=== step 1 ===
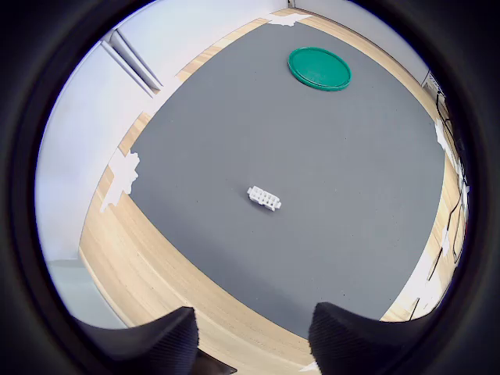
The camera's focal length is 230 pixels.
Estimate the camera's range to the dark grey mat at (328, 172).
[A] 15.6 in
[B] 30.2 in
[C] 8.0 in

[C]

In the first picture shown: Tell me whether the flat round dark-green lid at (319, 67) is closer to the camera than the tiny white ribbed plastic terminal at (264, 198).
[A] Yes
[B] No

[B]

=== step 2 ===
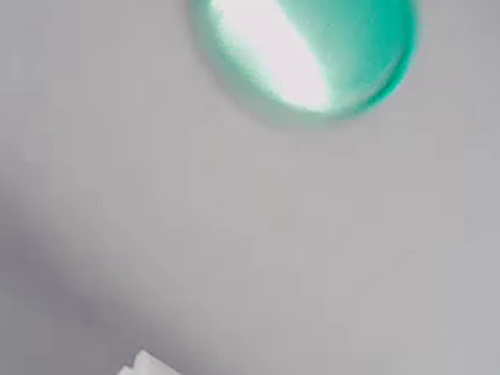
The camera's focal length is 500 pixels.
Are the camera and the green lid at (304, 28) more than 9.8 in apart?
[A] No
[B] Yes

[A]

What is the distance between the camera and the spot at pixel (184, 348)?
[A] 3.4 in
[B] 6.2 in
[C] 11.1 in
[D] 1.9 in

[B]

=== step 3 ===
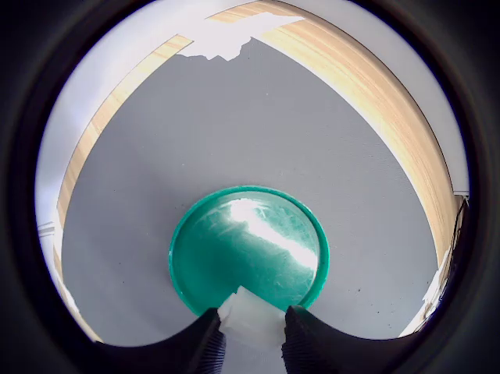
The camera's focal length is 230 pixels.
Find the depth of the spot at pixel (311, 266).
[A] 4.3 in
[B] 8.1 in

[A]

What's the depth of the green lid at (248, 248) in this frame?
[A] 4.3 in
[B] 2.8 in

[A]

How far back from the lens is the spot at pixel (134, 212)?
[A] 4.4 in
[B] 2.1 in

[A]

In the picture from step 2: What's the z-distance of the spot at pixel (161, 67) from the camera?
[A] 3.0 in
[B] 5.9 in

[B]

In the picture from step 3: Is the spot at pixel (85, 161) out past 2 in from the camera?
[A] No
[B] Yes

[B]

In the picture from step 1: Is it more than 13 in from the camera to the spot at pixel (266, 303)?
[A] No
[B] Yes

[A]

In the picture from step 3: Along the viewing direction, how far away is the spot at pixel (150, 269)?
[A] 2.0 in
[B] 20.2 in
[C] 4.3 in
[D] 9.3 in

[C]

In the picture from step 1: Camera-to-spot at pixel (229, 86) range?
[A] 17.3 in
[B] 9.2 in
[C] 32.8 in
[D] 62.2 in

[B]

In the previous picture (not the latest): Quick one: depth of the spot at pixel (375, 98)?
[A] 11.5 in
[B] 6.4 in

[B]

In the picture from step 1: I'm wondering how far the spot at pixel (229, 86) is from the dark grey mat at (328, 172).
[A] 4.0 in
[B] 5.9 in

[B]

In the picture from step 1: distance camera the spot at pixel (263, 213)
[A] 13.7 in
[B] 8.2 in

[B]

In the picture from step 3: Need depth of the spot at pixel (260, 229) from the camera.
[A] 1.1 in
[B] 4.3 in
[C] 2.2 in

[B]

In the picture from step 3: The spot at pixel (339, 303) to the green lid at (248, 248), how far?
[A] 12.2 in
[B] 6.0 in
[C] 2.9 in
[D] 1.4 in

[C]

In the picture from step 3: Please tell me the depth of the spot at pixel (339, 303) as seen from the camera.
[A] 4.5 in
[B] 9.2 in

[A]

